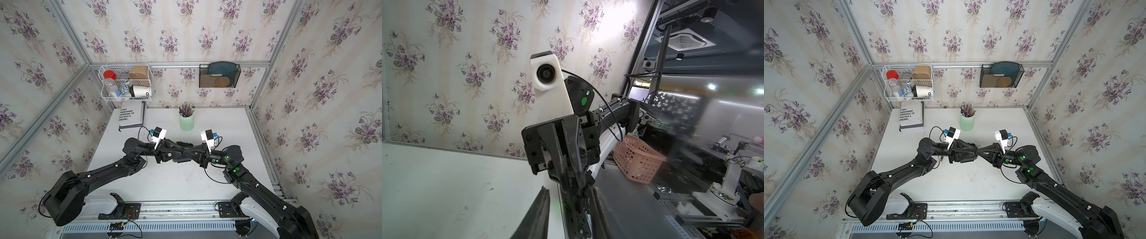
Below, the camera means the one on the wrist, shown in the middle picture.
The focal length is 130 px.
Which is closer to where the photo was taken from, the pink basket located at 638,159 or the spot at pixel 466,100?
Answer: spot at pixel 466,100
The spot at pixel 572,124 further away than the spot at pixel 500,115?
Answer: no
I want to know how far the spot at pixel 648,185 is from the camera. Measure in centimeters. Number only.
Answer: 75.5
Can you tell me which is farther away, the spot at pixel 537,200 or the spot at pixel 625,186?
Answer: spot at pixel 625,186
